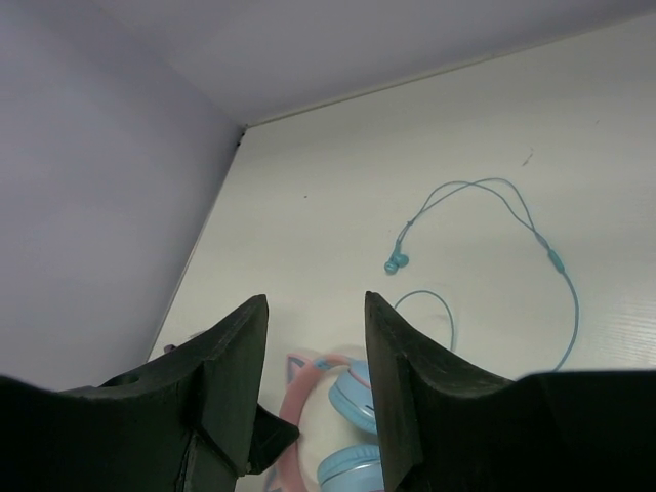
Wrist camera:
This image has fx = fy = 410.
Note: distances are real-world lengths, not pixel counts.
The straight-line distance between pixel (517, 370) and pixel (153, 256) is 0.732 meters.
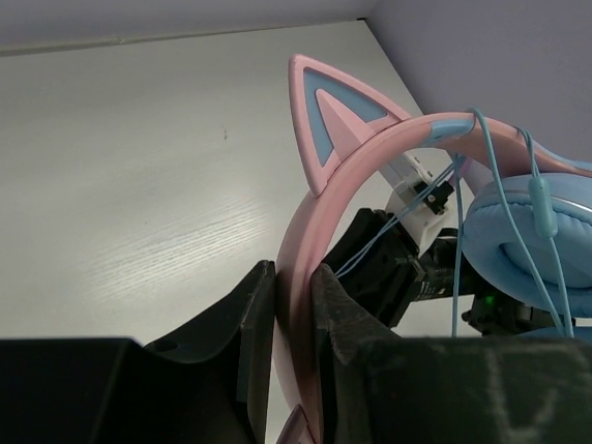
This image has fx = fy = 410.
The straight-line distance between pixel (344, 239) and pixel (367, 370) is 0.326 meters.
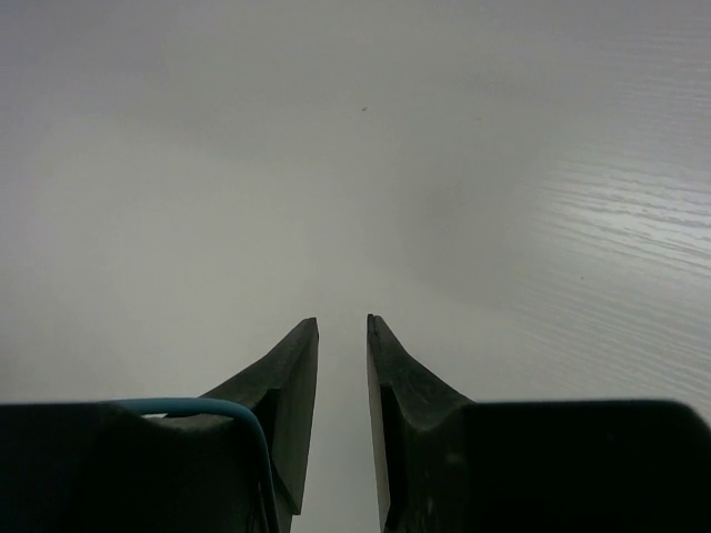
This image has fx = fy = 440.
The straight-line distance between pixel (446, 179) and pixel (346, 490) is 0.194 meters.
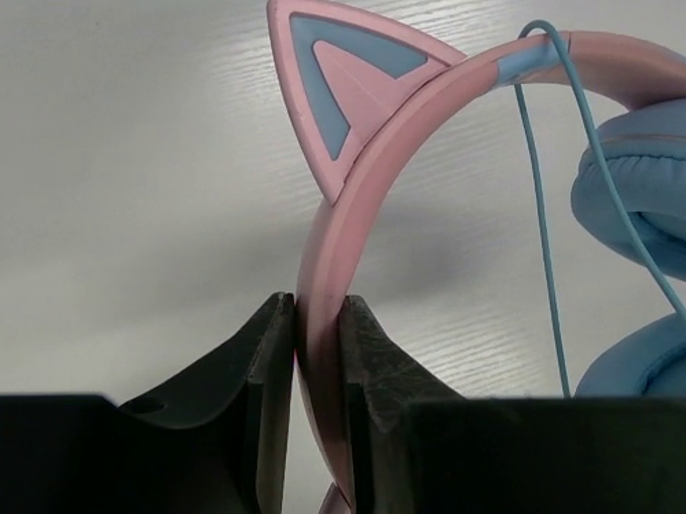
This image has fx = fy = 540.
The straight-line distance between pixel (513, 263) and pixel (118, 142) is 0.232 meters.
